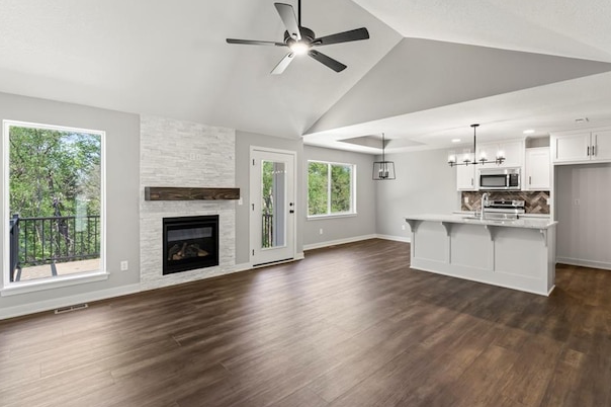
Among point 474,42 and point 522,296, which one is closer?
point 474,42

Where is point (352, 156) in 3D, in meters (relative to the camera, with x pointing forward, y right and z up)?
(8.62, 1.36, 1.35)

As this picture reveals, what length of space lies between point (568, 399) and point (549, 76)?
2966 millimetres

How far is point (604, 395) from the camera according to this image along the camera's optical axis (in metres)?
2.03

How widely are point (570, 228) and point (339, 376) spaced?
6.19 metres

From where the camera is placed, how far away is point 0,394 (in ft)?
7.07

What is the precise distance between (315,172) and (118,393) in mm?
6412

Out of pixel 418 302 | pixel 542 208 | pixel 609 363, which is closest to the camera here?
pixel 609 363

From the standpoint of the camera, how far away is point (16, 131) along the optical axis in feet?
12.0

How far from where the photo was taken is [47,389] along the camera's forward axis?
2.21 m

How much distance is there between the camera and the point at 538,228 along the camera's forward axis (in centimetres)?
396

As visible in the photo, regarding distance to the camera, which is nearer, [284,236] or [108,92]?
[108,92]

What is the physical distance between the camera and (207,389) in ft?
7.15

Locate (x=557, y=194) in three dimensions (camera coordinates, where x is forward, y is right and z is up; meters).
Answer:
(6.02, 5.16, 0.17)

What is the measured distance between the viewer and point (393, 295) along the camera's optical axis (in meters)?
4.10

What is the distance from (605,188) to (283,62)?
6408 millimetres

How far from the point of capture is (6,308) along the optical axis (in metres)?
3.47

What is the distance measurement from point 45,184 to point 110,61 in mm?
1823

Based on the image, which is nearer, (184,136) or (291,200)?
(184,136)

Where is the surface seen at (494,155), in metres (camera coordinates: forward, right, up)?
(6.51, 4.15, 1.05)

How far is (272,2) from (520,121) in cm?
419

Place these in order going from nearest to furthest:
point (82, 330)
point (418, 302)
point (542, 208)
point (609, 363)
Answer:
point (609, 363)
point (82, 330)
point (418, 302)
point (542, 208)

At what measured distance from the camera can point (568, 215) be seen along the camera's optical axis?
5.88 meters
